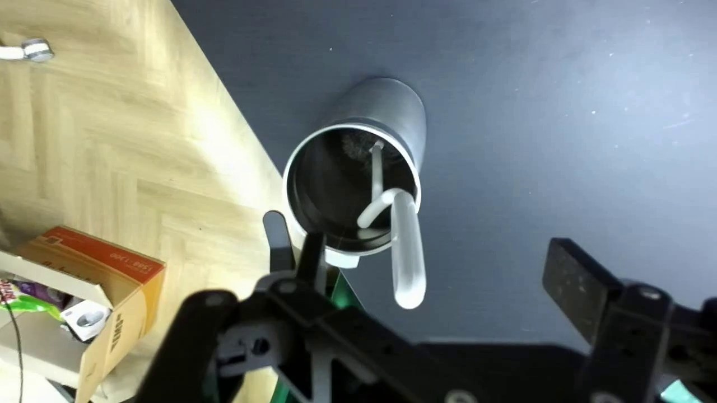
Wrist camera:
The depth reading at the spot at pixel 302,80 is 45.6 cm.
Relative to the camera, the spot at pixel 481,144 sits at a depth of 45.6 cm.
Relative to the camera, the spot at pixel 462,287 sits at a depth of 53.1 cm.
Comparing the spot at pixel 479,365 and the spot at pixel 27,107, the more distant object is the spot at pixel 27,107.
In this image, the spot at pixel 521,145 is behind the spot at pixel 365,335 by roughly 36.1 cm.
